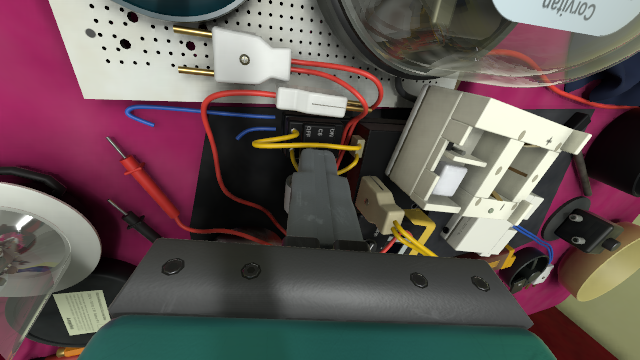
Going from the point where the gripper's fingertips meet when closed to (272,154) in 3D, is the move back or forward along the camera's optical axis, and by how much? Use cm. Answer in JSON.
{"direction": "forward", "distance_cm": 4.2}

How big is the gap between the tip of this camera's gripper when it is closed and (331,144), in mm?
19

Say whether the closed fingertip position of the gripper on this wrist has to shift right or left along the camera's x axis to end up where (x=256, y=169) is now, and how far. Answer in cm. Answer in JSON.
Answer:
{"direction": "left", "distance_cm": 4.8}

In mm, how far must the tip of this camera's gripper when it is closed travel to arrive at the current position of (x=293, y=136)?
25

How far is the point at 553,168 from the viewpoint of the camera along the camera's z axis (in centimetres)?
28.9

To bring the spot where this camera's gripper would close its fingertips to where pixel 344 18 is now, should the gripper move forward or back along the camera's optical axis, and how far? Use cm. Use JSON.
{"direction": "back", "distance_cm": 3.4}

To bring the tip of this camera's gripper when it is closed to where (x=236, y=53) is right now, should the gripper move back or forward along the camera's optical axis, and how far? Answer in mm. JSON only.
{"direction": "back", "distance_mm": 23}

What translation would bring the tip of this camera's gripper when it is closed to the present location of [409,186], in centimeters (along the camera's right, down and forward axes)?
(6.2, 1.1, 0.5)

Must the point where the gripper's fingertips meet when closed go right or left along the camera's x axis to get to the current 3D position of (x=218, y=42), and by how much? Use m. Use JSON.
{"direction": "left", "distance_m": 0.049}

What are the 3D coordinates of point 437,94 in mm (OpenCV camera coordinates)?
(71, -51, 146)

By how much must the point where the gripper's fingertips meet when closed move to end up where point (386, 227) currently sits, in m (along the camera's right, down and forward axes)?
(0.045, 0.037, 0.000)

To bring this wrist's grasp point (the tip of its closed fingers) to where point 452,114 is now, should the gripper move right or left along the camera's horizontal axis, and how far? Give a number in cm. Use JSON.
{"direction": "right", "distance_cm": 7.7}

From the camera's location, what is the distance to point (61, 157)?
0.157 meters

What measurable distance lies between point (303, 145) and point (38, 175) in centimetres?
16.6

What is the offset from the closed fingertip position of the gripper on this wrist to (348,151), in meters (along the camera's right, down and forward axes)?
(0.026, -0.016, 0.044)

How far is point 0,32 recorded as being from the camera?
0.123 m

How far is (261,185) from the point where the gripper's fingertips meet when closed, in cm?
7.1

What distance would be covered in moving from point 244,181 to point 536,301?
64.5 cm

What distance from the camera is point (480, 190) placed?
5.78 inches

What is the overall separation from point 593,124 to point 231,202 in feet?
1.307
